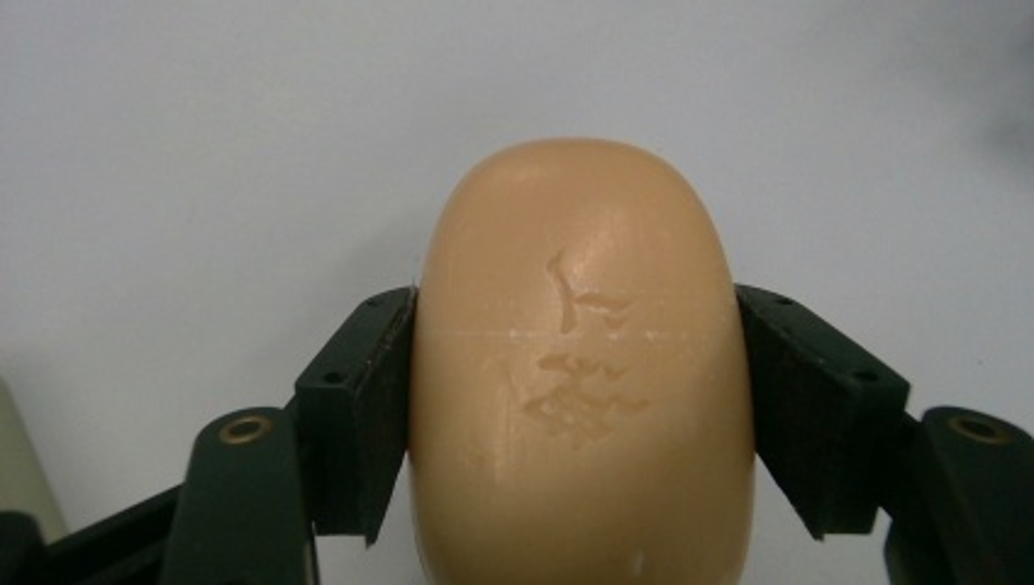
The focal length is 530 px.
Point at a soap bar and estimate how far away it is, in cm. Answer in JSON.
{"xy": [584, 437], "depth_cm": 6.7}
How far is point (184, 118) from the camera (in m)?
0.195
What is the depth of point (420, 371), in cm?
7.8
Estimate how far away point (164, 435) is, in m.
0.147
